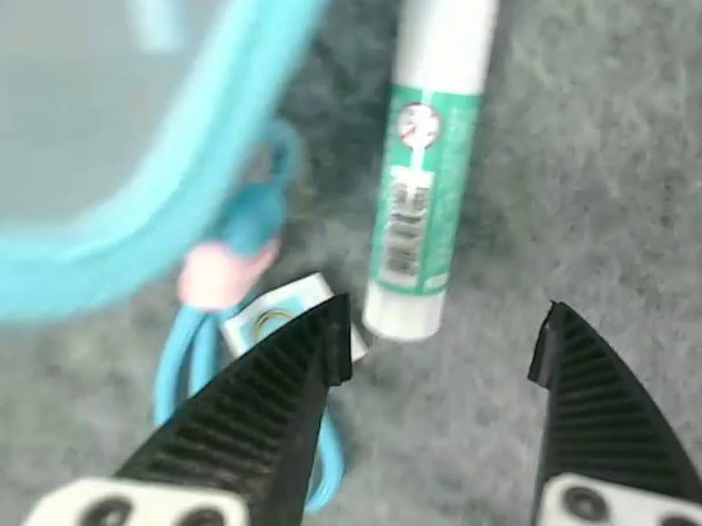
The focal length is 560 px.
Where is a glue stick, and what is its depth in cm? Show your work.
Pixel: (429, 220)
Edge pixels: (383, 152), (468, 167)
Apparent span = √((468 − 383)² + (167 − 152)²) = 86 px
Real span ≈ 2.0 cm
Depth = focal length × real span / apparent span = 560 × 2.0 / 86 = 13.0 cm
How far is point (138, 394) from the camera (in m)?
0.162
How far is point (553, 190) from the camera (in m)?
0.148
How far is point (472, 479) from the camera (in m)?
0.174
